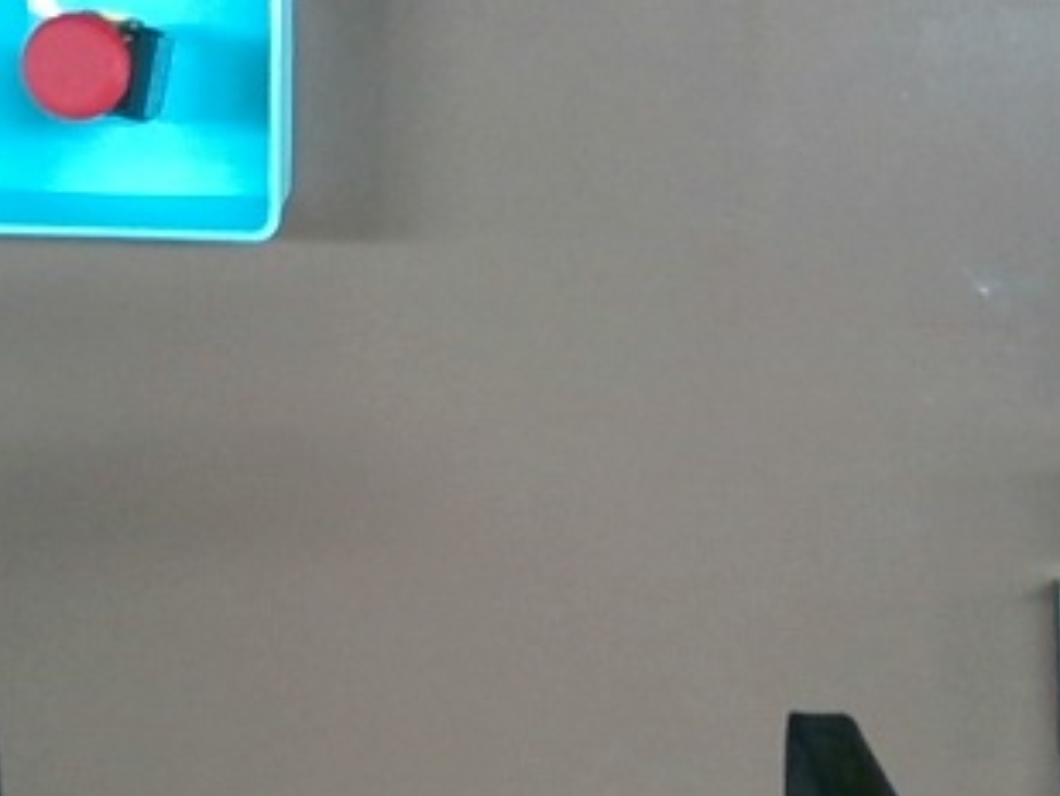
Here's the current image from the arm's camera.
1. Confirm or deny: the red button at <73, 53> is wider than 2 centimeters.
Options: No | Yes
Yes
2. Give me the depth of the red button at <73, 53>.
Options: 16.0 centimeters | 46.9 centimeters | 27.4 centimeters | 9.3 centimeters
46.9 centimeters
